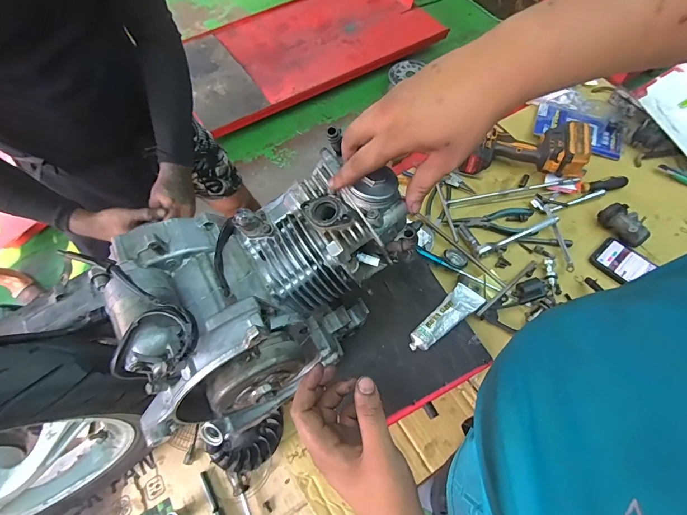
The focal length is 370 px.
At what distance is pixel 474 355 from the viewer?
1.716ft

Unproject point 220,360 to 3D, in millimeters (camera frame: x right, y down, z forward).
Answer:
(-104, 87, 312)

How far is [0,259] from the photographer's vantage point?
1635 millimetres

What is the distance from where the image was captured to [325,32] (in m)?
2.07

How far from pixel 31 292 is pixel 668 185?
2225mm

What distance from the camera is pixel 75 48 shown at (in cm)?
58.2

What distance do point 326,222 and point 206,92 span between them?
1.80 m

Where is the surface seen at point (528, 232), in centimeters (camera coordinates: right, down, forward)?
(39.2, -5.4, 77.6)

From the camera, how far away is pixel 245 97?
6.094 feet

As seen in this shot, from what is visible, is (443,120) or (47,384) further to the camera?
(47,384)

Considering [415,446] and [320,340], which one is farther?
[415,446]

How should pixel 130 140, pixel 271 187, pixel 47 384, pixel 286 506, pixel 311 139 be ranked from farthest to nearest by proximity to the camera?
1. pixel 311 139
2. pixel 271 187
3. pixel 130 140
4. pixel 286 506
5. pixel 47 384

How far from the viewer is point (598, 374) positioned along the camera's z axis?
0.842 feet

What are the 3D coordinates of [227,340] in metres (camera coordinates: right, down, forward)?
(-0.100, 0.072, 0.318)

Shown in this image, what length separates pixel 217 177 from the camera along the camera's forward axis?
1.01 metres

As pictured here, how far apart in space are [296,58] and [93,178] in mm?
1517

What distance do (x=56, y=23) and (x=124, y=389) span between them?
21.35 inches

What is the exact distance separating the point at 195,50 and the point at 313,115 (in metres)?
0.75

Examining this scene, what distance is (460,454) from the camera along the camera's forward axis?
517 mm

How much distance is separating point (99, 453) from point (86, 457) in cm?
1.8

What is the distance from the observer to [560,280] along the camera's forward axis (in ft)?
2.43

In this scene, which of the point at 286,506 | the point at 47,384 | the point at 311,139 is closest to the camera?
the point at 47,384

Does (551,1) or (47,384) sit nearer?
(551,1)
